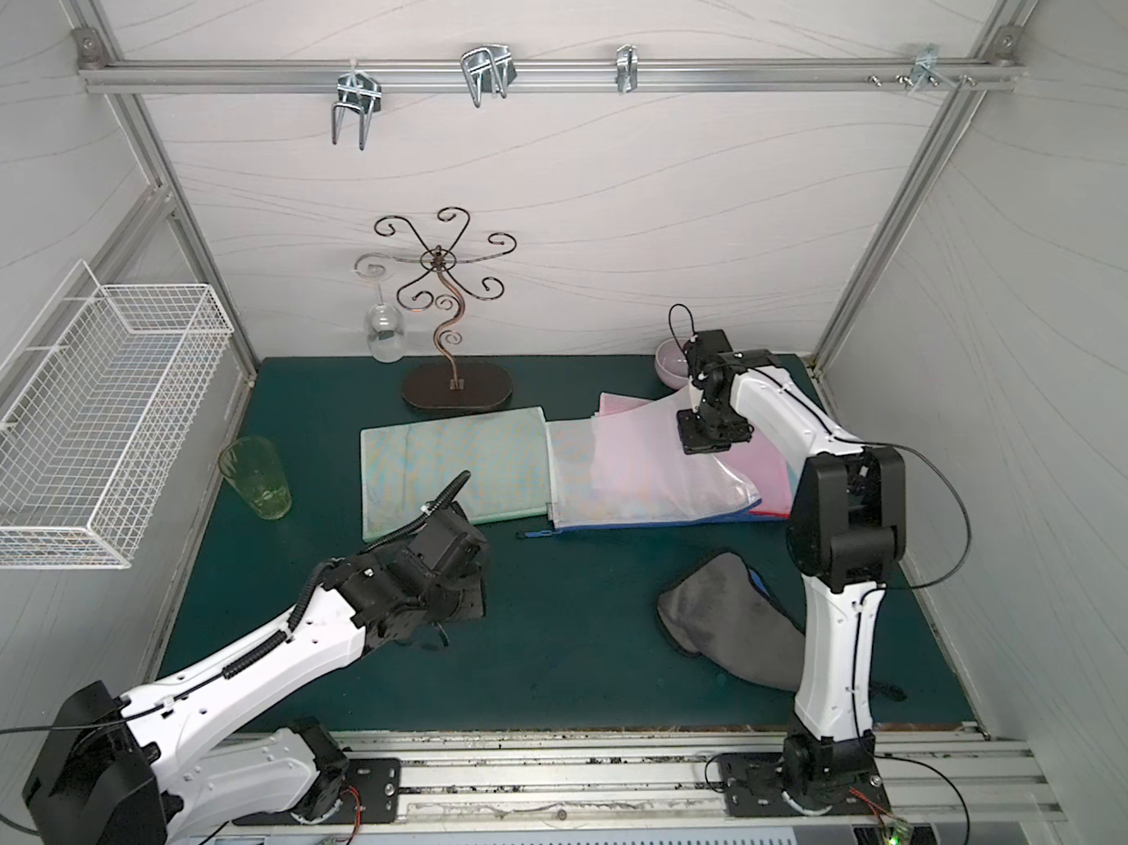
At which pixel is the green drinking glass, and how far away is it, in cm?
(252, 465), 96.3 cm
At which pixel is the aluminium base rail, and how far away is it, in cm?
(500, 781), 76.5 cm
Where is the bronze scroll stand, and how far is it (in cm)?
(449, 385), 117.7 cm
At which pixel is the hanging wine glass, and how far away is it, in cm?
(385, 324), 98.0 cm
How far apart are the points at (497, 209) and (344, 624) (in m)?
0.725
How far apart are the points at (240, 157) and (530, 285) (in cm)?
53.0
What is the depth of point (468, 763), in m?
0.783
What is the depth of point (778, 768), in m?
0.756
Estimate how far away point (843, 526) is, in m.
0.581
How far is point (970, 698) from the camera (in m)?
0.870
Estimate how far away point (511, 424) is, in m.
1.137
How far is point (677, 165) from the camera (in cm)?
95.8
